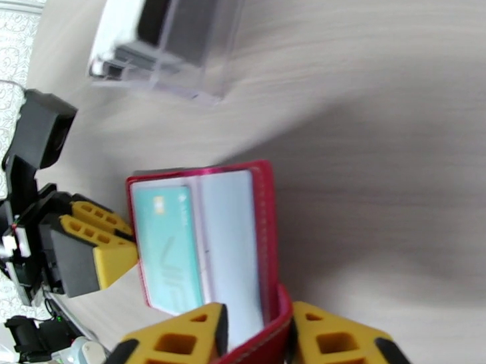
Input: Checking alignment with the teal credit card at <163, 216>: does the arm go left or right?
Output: left
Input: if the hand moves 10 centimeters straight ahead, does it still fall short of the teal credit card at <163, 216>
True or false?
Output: false
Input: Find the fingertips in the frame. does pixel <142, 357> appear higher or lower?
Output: lower
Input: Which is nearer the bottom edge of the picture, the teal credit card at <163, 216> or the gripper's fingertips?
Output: the gripper's fingertips
